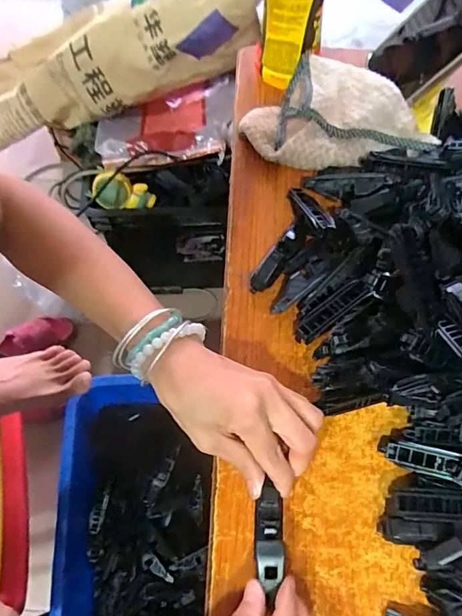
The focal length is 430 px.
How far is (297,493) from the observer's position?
29.9 cm

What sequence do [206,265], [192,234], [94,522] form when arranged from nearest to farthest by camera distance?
1. [94,522]
2. [192,234]
3. [206,265]

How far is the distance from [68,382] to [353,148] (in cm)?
43.7

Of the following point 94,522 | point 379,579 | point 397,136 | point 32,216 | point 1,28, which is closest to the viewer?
point 379,579

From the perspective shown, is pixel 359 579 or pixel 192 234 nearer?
pixel 359 579

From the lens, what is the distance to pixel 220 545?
28.6 cm

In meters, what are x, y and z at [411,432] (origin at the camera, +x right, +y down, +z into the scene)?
(0.127, 0.088, 0.294)

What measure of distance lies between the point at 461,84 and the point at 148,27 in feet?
1.555

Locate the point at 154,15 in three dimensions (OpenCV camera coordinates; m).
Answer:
(-0.117, -0.449, 0.678)

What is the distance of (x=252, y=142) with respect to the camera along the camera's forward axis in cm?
43.0

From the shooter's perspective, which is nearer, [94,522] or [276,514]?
[276,514]

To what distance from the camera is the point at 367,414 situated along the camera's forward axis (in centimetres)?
32.4

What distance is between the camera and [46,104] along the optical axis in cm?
86.9

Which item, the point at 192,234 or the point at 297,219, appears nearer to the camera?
the point at 297,219

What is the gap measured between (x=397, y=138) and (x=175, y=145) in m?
0.457

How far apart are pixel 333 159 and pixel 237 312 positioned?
7.09 inches

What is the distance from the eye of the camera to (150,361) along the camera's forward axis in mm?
297

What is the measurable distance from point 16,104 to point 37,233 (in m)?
0.734

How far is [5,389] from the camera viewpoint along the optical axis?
514mm

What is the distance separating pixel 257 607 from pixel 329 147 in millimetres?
380

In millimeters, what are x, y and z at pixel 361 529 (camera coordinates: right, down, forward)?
(91, 155, 289)

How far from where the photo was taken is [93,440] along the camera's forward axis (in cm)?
67.6

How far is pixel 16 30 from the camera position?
5.191ft
